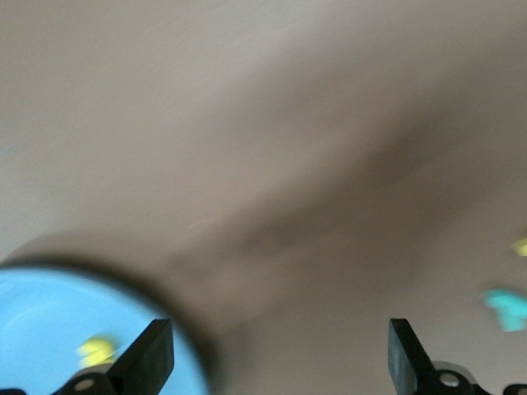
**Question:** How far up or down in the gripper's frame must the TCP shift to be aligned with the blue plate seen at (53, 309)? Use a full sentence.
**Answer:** For the arm to point straight at the blue plate seen at (53, 309), its up/down shift in the gripper's own frame is 3 cm down.

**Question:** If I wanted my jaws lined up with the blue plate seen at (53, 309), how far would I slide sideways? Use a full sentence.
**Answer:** Laterally, the blue plate seen at (53, 309) lies away from the gripper tips by 16 cm to the left.

